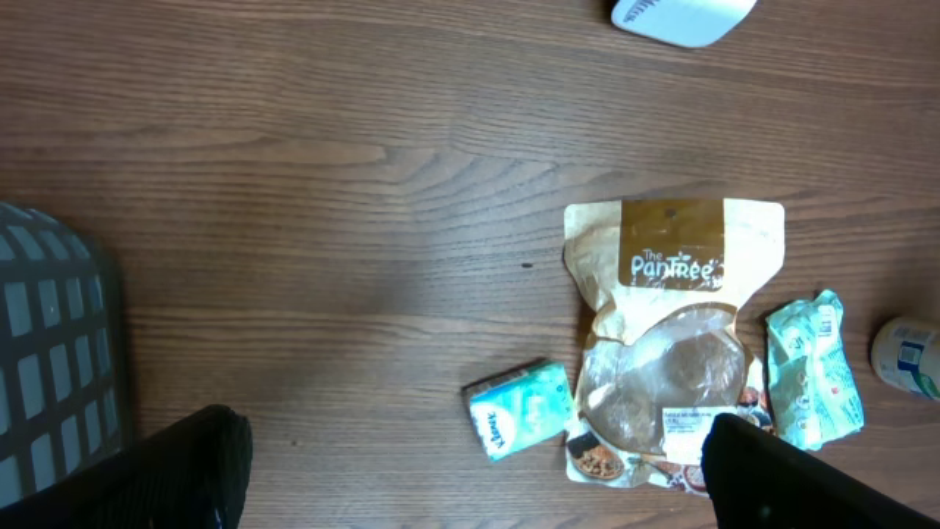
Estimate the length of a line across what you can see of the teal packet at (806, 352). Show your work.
Physical size ≈ 11.7 cm
Endpoints: (796, 302), (824, 443)
Size in the image = sqrt((824 - 796)^2 + (443 - 302)^2) = 144 px
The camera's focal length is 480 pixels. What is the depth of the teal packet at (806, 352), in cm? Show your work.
Depth = focal length * physical size / size in the image = 480 * 11.7 / 144 = 39.0 cm
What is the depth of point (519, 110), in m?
0.364
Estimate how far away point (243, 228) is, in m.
0.334
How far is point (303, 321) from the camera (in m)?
0.345
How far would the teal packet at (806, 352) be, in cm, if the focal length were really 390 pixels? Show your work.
Depth = focal length * physical size / size in the image = 390 * 11.7 / 144 = 31.7 cm
